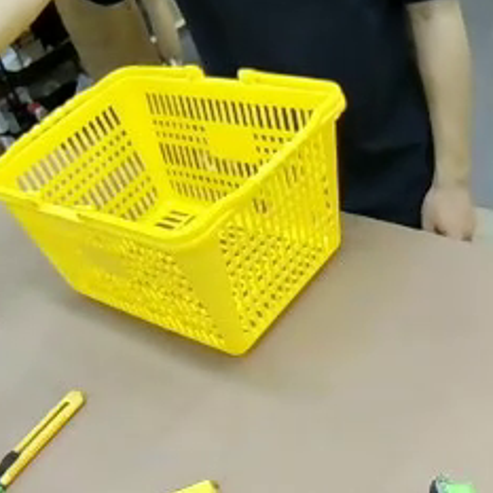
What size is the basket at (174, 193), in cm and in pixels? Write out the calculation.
Physical size ≈ 33.7 cm
Edge pixels: (84, 292), (298, 78)
Apparent size = √((298 − 84)² + (292 − 78)²) = 303 px
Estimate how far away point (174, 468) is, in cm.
68.2
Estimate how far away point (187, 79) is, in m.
0.863
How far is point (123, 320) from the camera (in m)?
0.867
